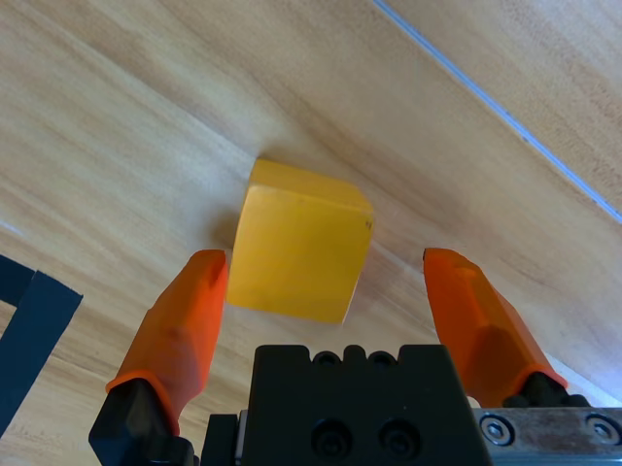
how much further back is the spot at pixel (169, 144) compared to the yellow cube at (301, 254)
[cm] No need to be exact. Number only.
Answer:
2
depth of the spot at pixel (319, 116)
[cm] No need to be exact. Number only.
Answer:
14
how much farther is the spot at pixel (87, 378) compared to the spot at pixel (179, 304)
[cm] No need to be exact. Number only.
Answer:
6
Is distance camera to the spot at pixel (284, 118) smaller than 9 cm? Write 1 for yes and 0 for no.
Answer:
0
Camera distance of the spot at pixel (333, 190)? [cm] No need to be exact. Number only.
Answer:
12
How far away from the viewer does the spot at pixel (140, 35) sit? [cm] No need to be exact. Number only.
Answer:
12
